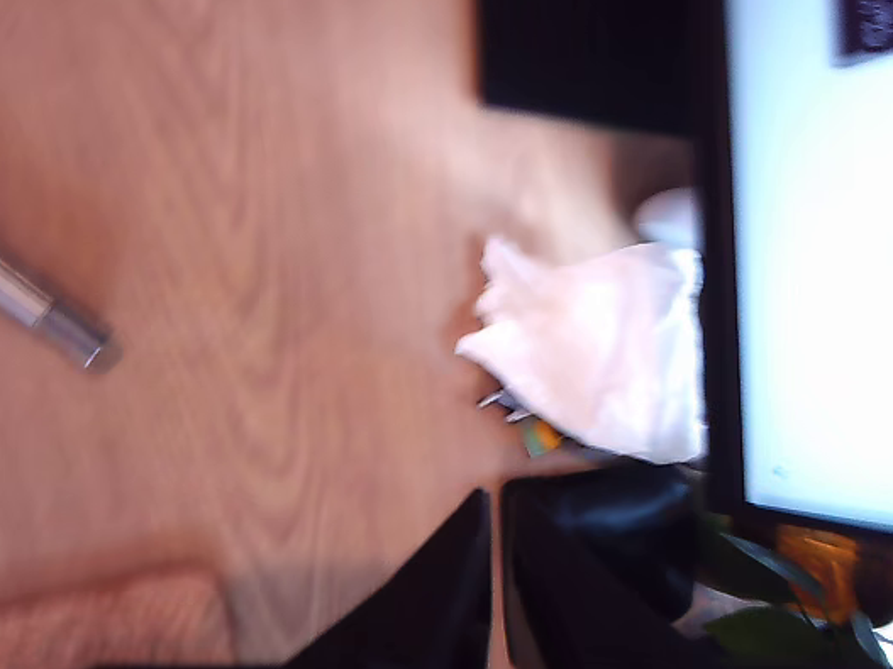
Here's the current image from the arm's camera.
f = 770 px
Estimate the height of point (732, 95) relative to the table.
It's 0.13 meters up.
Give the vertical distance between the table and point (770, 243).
It's 0.14 meters up.
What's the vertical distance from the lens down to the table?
It's 0.33 meters up.
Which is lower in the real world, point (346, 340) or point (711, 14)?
Point (346, 340) is lower.
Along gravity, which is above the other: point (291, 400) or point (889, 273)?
It's point (889, 273).
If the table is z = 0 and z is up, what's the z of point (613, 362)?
It's 0.05 meters up.
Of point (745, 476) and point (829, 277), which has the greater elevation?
It's point (829, 277).
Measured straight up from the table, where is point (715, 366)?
Its height is 0.12 meters.
